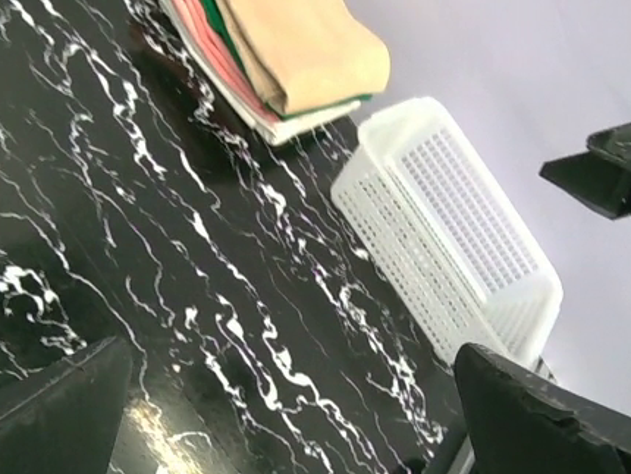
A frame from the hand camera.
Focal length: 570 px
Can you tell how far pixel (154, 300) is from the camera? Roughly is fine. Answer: 50 cm.
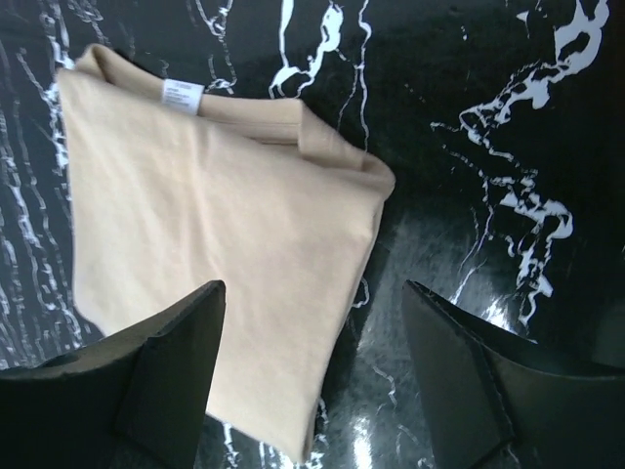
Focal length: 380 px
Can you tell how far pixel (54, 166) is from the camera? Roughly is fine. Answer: 33 cm.
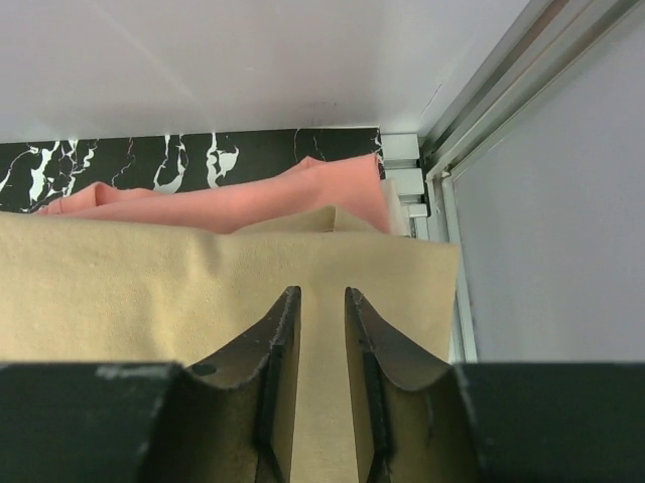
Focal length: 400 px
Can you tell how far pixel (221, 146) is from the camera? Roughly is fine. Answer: 29 cm.
